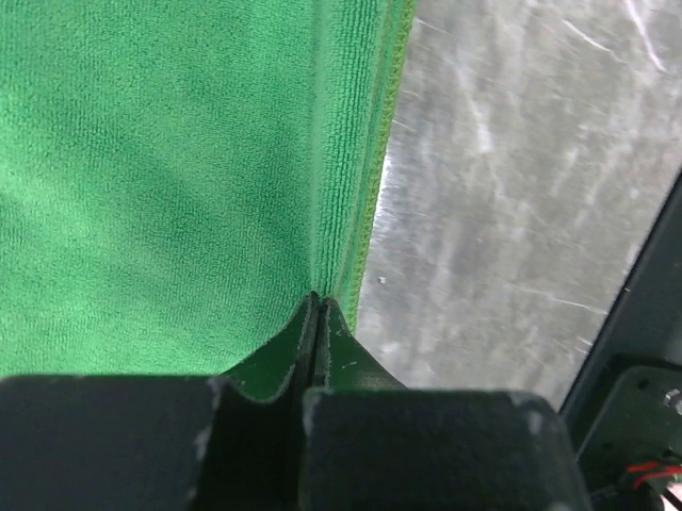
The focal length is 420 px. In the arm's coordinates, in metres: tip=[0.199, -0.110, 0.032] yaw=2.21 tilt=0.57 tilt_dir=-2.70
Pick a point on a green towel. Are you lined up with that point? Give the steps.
Green towel: at (193, 146)
Going straight down, the gripper lands at: (320, 292)
Gap right in the picture ≈ -0.044 m
Gap up in the picture ≈ 0.054 m
Picture right, in the arm's axes = (cos(yaw), sin(yaw)) = (cos(2.21), sin(2.21)) = (-0.597, 0.803)
Picture up, in the arm's axes = (-sin(yaw), cos(yaw)) = (-0.803, -0.597)
Move = gap right * picture right + gap up * picture up = -0.044 * (-0.597, 0.803) + 0.054 * (-0.803, -0.597) = (-0.017, -0.068) m
Goal = tip + move = (0.199, -0.110) + (-0.017, -0.068) = (0.182, -0.178) m
Distance to move = sqrt((-0.017)^2 + (-0.068)^2) = 0.070 m
Lined up (within 0.02 m)? 0.070 >= 0.02, so no
